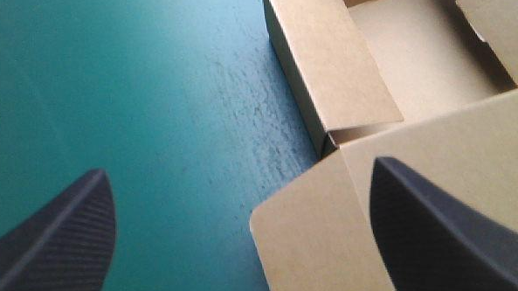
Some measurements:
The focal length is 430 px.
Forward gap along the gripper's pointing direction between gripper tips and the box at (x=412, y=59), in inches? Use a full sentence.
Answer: Counting only the direction the gripper points, the box at (x=412, y=59) is ahead of the jaw tips by 15.0 in.
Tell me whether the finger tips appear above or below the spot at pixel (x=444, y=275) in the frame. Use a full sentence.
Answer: The finger tips appear above the spot at pixel (x=444, y=275) in the frame.
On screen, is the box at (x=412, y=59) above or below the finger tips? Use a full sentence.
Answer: The box at (x=412, y=59) appears above the finger tips in the image.
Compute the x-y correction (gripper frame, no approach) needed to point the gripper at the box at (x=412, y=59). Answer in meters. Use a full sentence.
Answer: To center the box at (x=412, y=59) on the tool axis, the gripper moves 0.209 m to the right and 0.084 m down.
